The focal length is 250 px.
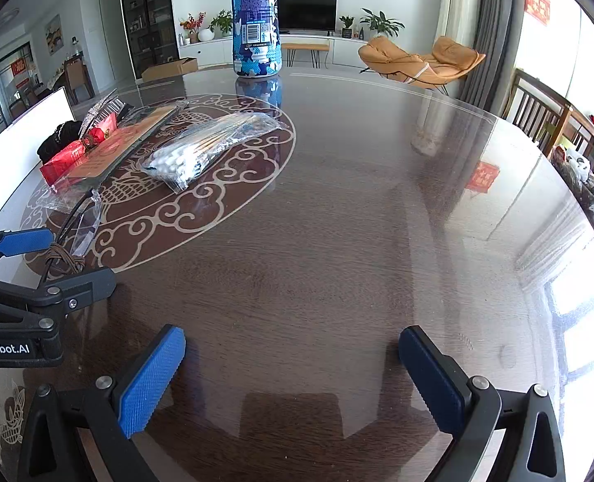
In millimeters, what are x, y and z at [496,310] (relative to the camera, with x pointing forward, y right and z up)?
(119, 126, -41)

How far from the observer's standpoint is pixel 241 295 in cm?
12.6

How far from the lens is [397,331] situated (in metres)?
0.12

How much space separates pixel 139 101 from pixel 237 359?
48.6cm

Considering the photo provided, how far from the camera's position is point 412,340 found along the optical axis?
9.5cm

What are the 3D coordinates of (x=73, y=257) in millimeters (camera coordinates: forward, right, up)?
(137, -170, -10)

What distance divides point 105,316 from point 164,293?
0.04m

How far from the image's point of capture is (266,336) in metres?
0.11

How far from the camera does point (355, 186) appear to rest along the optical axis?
183mm

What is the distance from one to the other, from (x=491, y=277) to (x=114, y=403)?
0.681 ft

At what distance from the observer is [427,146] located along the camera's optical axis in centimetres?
23.7

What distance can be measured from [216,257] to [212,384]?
0.07 meters

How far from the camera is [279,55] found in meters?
0.37

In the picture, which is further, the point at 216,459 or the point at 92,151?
the point at 92,151

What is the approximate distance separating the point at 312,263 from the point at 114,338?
0.12 metres

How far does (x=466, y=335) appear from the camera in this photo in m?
0.11

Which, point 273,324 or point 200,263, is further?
point 200,263

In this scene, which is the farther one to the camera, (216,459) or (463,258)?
(463,258)

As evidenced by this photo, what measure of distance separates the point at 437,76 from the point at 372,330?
1.86 meters

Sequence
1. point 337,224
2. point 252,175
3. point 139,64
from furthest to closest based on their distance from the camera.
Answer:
point 139,64 > point 252,175 > point 337,224

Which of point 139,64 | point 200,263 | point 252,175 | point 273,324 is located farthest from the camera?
point 139,64

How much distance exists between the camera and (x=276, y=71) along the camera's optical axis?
0.38 meters

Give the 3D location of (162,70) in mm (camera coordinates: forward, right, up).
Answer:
(2089, -1495, 1958)
